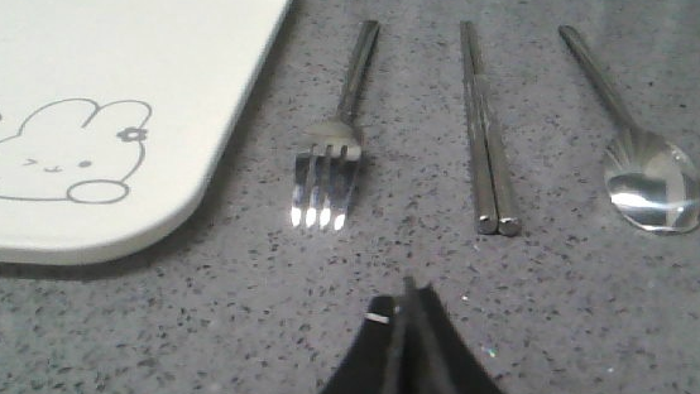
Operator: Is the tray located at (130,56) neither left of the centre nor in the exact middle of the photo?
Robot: no
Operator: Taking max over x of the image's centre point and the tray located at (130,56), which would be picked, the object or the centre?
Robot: the centre
